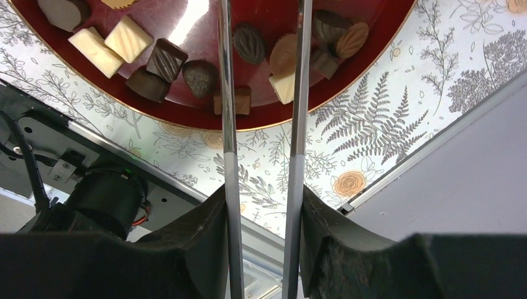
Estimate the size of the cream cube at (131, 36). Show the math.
Real span: about 2.6 cm
Endpoints: (117, 53), (140, 27)
Span in pixels = sqrt((140 - 117)^2 + (53 - 27)^2) = 35 px
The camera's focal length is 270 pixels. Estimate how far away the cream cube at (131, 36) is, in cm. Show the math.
Distance = focal length * real span / span in pixels = 270 * 2.6 / 35 = 20.1 cm
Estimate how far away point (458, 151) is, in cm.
34.7
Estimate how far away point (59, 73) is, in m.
0.23
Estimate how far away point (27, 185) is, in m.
0.28
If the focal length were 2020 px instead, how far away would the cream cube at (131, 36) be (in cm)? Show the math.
Distance = focal length * real span / span in pixels = 2020 * 2.6 / 35 = 150.1 cm
